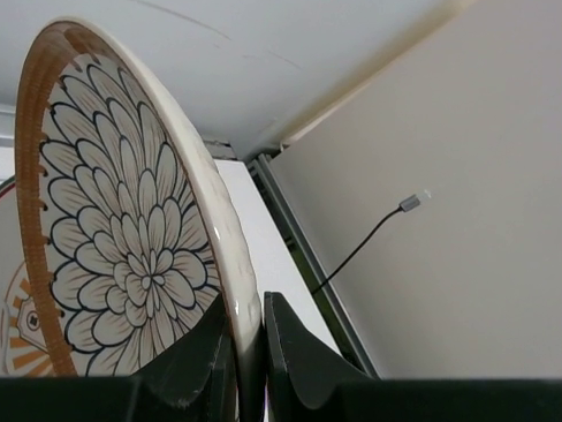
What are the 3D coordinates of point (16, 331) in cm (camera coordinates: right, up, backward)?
(-14.3, -6.5, -23.4)

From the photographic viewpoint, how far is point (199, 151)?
0.357ft

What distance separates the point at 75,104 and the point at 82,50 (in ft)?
0.088

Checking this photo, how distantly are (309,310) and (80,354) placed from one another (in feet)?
1.579

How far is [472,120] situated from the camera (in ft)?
2.508

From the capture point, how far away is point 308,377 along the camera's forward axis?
0.075 metres

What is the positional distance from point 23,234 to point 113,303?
2.46 inches

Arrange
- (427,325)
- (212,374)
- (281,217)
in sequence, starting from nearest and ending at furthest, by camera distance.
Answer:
1. (212,374)
2. (427,325)
3. (281,217)

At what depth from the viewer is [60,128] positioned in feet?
0.630

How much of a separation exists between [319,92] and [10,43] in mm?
552

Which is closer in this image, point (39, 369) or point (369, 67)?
point (39, 369)

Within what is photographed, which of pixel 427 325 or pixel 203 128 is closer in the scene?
pixel 203 128

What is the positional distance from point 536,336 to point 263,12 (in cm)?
64.0

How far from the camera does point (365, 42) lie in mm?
766

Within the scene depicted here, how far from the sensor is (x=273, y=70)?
703 millimetres

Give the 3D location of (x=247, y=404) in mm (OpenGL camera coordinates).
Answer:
(-8, -44, -101)

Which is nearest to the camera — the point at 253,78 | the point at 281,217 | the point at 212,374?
the point at 212,374

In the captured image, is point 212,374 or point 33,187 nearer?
point 212,374

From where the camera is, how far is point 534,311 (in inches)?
28.78

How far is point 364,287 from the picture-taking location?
2.902ft

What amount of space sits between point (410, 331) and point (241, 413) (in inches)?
31.64

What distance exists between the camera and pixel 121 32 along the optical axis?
47.6cm

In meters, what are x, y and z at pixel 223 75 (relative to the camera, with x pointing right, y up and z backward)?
(-0.081, 0.192, -0.647)
